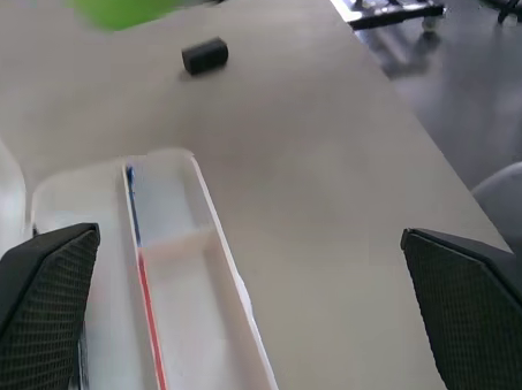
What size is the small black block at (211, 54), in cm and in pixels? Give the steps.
Physical size ≈ 3.2 cm
Edge pixels: (184, 64), (227, 49)
Size in the image = √((227 - 184)² + (64 - 49)²) = 46 px
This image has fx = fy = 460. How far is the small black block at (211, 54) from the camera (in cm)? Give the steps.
Distance = focal length · physical size / size in the image = 460 · 3.2 / 46 = 32.0 cm
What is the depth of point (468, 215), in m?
0.218
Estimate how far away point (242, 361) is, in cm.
16.6
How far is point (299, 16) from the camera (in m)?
0.372
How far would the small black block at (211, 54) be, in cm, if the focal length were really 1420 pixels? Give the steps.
Distance = focal length · physical size / size in the image = 1420 · 3.2 / 46 = 98.8 cm
